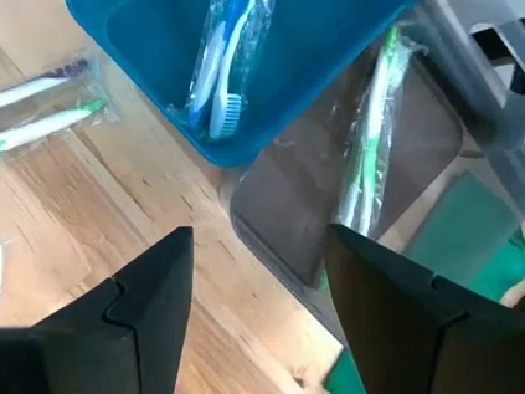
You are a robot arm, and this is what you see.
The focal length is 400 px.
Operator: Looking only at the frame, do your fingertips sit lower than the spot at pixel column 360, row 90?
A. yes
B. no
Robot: A. yes
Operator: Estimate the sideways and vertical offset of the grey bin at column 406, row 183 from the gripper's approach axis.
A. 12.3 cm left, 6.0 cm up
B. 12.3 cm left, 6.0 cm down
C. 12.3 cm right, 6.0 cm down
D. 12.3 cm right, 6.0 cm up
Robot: C. 12.3 cm right, 6.0 cm down
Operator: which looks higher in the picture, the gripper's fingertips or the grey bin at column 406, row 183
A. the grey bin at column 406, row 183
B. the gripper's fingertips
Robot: A. the grey bin at column 406, row 183
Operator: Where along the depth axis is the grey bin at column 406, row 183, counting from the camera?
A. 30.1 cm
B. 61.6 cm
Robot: A. 30.1 cm
